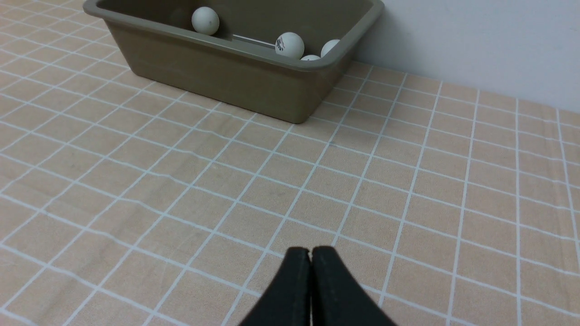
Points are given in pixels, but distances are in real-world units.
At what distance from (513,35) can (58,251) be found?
53.3 cm

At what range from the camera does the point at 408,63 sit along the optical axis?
1.884ft

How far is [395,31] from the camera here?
555mm

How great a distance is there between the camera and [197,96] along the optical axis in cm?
50.2

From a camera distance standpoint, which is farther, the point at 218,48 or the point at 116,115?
the point at 116,115

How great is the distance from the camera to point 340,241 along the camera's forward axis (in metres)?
0.34

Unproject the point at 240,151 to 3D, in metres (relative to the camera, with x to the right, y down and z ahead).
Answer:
(-0.060, -0.020, 0.427)

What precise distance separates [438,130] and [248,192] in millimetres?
238

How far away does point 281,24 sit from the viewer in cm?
59.3

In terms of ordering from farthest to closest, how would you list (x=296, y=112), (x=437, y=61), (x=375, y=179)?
1. (x=437, y=61)
2. (x=296, y=112)
3. (x=375, y=179)

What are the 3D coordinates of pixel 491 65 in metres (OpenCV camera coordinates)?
(0.248, -0.135, 0.532)

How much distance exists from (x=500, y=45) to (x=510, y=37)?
0.01m

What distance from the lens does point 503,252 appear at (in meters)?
0.34

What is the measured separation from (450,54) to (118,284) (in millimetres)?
474

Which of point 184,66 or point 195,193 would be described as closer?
point 195,193

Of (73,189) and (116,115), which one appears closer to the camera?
(73,189)

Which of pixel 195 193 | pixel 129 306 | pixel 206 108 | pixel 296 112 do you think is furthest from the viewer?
pixel 206 108

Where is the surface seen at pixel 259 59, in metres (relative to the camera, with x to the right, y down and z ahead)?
(-0.038, -0.107, 0.397)

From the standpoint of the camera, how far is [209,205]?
36.8 centimetres

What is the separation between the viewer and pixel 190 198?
1.221ft

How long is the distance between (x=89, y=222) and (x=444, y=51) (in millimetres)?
464

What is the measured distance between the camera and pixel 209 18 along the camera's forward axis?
601mm

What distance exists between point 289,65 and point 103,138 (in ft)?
0.69
